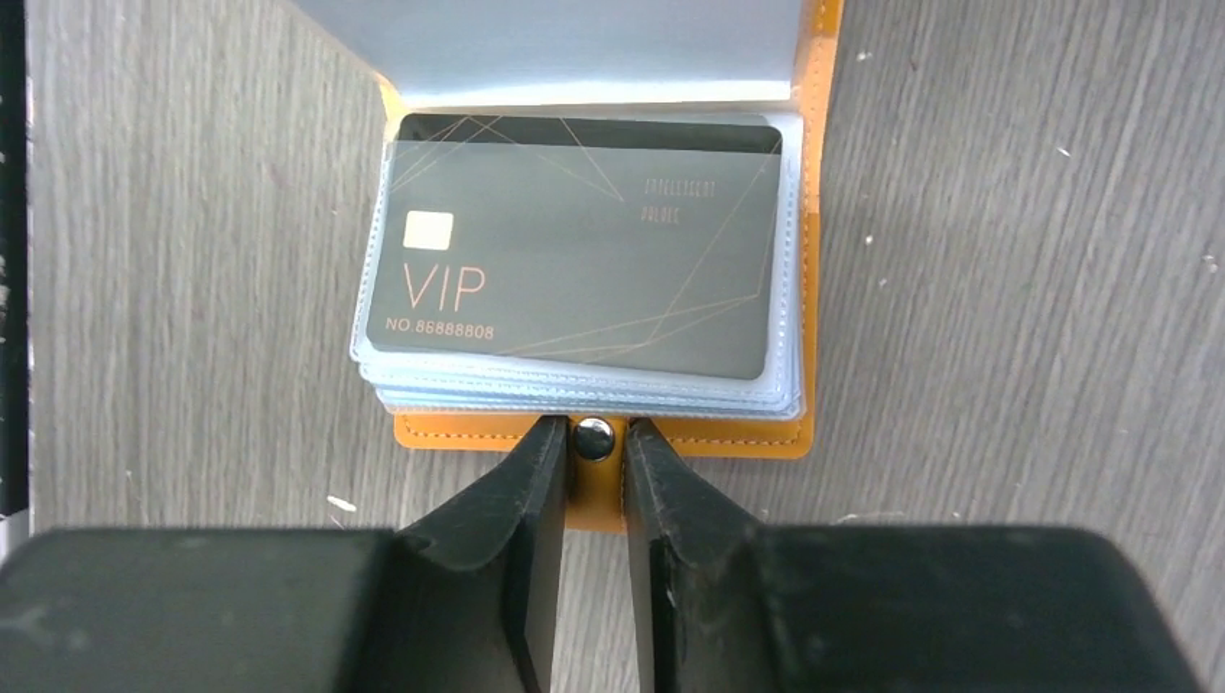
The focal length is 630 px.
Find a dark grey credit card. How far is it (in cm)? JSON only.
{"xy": [579, 230], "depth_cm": 13.0}
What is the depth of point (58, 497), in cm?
18.7
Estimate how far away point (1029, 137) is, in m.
0.15
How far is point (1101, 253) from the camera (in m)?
0.16
